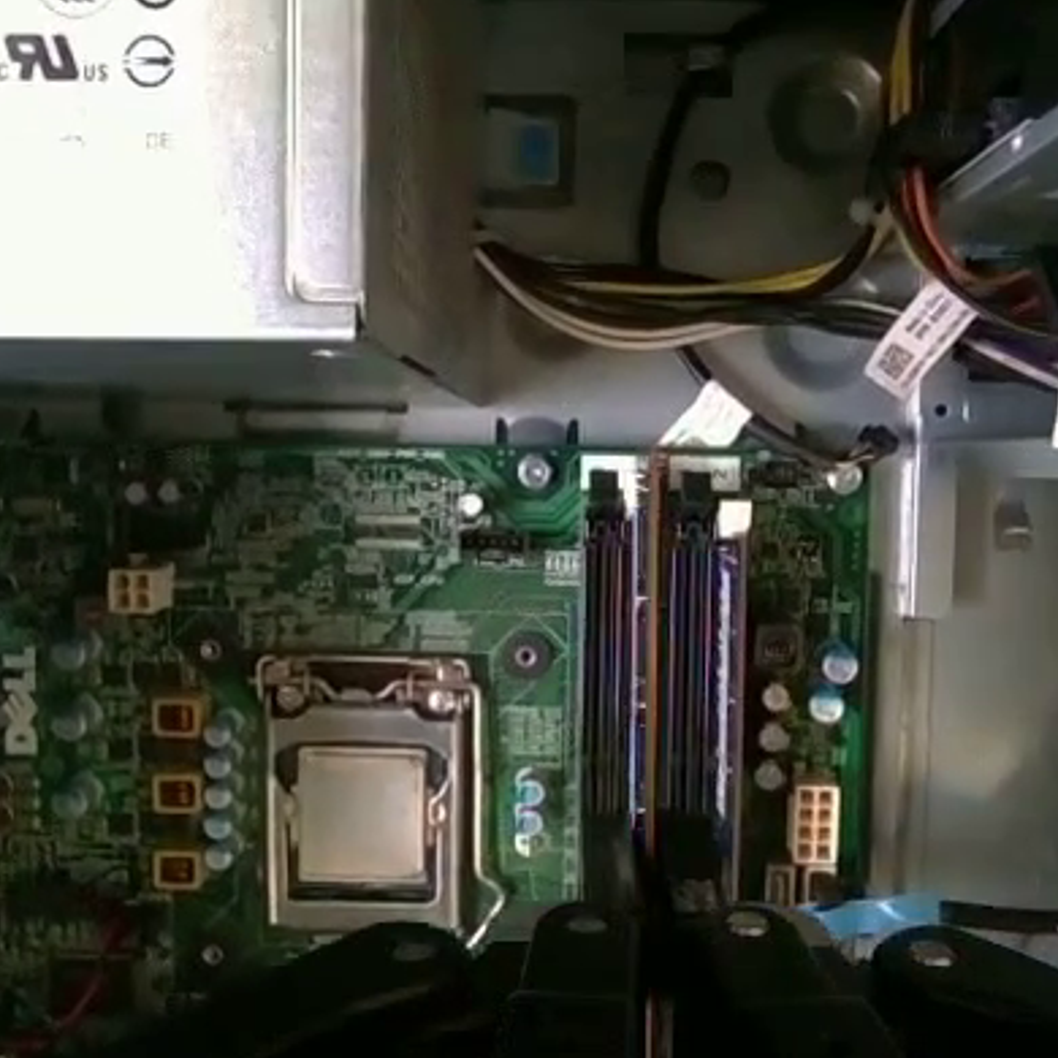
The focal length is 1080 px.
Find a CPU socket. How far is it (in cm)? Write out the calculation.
Position in the image: (375, 733)
Endpoints: (269, 793), (470, 793)
Apparent size = 470 - 269 = 201 px
True size ≈ 4.7 cm
Distance = focal length × true size / apparent size = 1080 × 4.7 / 201 = 25.3 cm
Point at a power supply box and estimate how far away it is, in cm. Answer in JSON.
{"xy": [44, 118], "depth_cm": 10.7}
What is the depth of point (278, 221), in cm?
10.8
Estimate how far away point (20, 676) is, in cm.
25.6
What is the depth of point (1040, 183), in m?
0.19
